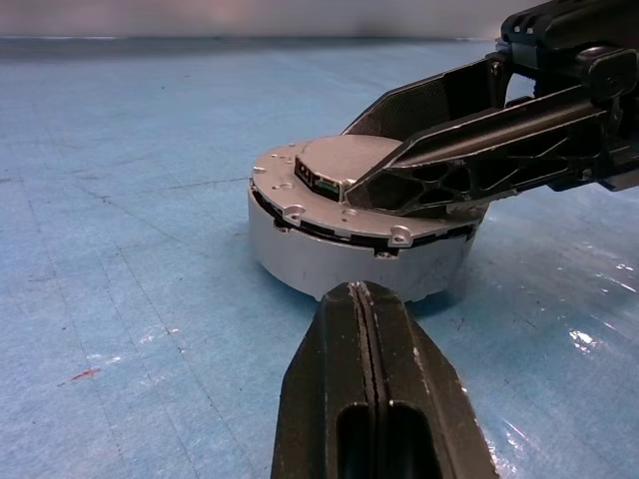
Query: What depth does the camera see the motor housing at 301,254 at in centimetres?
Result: 13.3
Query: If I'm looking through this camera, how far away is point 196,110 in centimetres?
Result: 31.8
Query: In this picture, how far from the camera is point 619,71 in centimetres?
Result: 10.4
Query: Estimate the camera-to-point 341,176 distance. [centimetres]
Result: 13.6
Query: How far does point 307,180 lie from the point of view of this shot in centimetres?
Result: 14.3
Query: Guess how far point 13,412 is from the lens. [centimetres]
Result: 11.0
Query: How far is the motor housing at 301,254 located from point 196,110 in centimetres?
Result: 23.6
